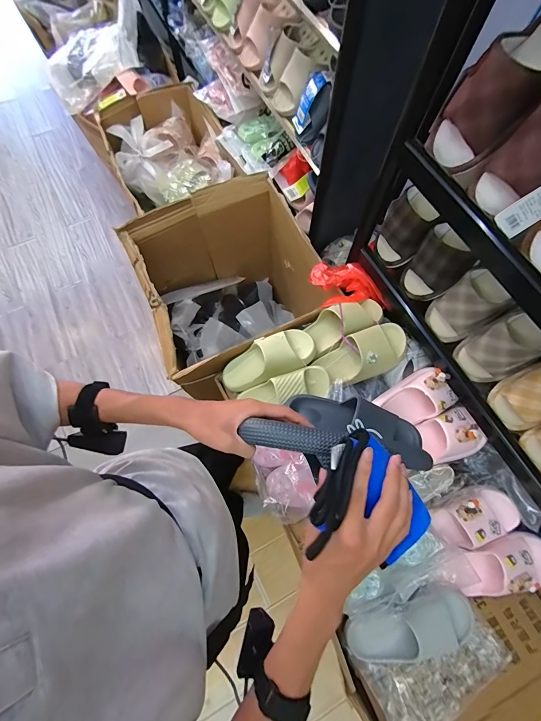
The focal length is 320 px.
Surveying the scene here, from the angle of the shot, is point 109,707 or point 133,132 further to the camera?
point 133,132

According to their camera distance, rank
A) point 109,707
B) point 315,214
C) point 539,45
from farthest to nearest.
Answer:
point 315,214
point 539,45
point 109,707

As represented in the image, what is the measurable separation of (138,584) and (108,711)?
0.298 ft

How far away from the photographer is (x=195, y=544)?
454mm

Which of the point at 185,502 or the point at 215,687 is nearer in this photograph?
the point at 185,502

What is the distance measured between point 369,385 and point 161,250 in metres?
0.783

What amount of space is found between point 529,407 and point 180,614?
63.3cm

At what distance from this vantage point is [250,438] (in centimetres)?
40.5

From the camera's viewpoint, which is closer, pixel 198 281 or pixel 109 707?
pixel 109 707

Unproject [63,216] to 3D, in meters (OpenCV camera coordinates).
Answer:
(-1.347, -0.940, 2.094)

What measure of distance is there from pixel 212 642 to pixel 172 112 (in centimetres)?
174.0

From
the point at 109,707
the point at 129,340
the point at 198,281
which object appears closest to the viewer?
the point at 109,707

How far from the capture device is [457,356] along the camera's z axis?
677mm

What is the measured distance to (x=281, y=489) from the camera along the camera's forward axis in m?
0.685

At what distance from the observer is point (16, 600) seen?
0.200 meters

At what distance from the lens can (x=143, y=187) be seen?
4.155ft

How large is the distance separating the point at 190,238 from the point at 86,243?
1.244 meters

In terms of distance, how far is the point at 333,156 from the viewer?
2.446 feet

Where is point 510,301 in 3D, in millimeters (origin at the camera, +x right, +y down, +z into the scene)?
(457, -112, 614)

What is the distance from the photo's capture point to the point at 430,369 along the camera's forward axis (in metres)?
0.718

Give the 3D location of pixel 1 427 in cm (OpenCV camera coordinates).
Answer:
(-26.6, 6.7, 31.9)

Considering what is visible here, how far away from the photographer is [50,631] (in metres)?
0.212

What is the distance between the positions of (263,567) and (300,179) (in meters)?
1.509
